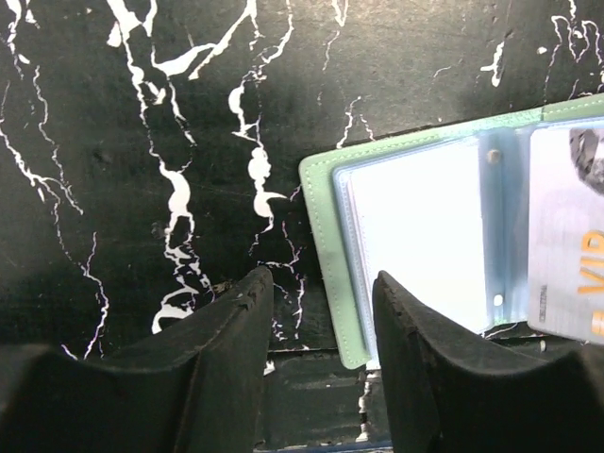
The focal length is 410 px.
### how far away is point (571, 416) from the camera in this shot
Roughly 1.2 in.

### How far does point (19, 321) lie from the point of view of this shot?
That's 7.1 in.

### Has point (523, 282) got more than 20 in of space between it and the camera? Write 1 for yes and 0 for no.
0

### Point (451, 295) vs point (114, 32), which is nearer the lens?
Pretty sure it's point (114, 32).

